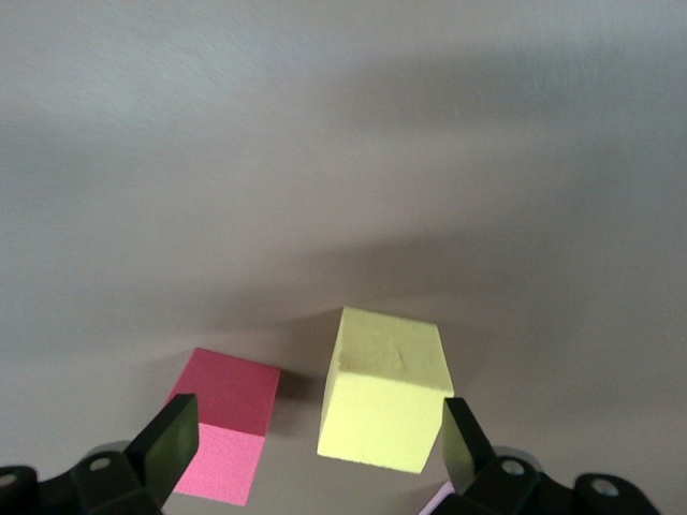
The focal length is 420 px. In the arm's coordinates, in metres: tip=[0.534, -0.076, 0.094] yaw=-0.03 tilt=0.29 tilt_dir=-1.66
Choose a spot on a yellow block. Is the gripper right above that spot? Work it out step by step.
Yellow block: at (388, 388)
Where the gripper would land: (332, 300)
Error right in the image ≈ 0.029 m
Error up in the image ≈ -0.016 m
Image right, in the arm's axes = (cos(yaw), sin(yaw)) = (cos(-0.03), sin(-0.03)) = (1.000, -0.030)
Image up, in the arm's axes = (-sin(yaw), cos(yaw)) = (0.030, 1.000)
Move = error right · image right + error up · image up = 0.029 · (1.000, -0.030) + (-0.016) · (0.030, 1.000) = (0.029, -0.017) m
Target = tip + move = (0.534, -0.076) + (0.029, -0.017) = (0.563, -0.093) m
Length of the move = √(0.029² + (-0.017)²) = 0.034 m
Lined up (within 0.02 m)? 0.034 ≥ 0.02, so no
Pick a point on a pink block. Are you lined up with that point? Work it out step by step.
Pink block: at (234, 388)
Where the gripper would land: (332, 300)
Error right in the image ≈ -0.062 m
Error up in the image ≈ -0.049 m
Image right, in the arm's axes = (cos(yaw), sin(yaw)) = (cos(-0.03), sin(-0.03)) = (1.000, -0.030)
Image up, in the arm's axes = (-sin(yaw), cos(yaw)) = (0.030, 1.000)
Move = error right · image right + error up · image up = -0.062 · (1.000, -0.030) + (-0.049) · (0.030, 1.000) = (-0.063, -0.047) m
Target = tip + move = (0.534, -0.076) + (-0.063, -0.047) = (0.471, -0.123) m
Length of the move = √((-0.063)² + (-0.047)²) = 0.079 m
Lined up (within 0.02 m)? 0.079 ≥ 0.02, so no
